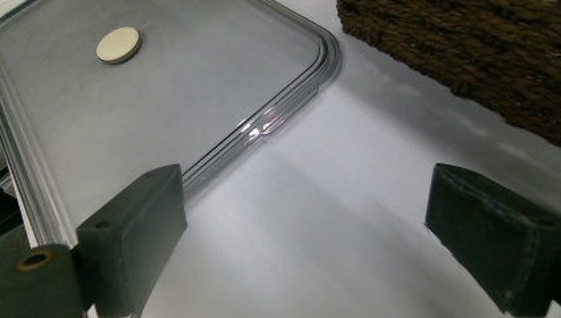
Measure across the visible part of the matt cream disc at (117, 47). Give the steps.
True size ≈ 3.5 cm
Endpoints: (104, 61), (135, 29)
Apparent size = √((135 - 104)² + (61 - 29)²) = 45 px
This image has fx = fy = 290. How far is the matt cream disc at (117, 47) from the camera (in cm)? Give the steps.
Distance from the camera = focal length × true size / apparent size = 290 × 3.5 / 45 = 22.6 cm
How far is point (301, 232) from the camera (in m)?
0.131
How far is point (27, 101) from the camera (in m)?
0.219
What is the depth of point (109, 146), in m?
0.179
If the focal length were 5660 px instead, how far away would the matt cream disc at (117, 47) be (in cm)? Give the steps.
Distance from the camera = focal length × true size / apparent size = 5660 × 3.5 / 45 = 440.2 cm
